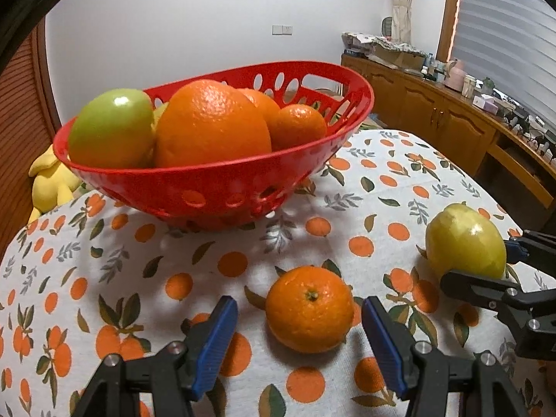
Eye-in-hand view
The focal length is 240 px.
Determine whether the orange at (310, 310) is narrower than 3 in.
yes
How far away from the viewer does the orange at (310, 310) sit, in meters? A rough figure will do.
0.10
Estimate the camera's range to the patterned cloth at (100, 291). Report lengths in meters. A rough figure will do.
0.13
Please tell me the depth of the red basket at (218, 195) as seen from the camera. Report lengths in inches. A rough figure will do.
4
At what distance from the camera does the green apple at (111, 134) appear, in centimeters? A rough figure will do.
8
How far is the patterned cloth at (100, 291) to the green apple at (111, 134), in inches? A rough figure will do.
5
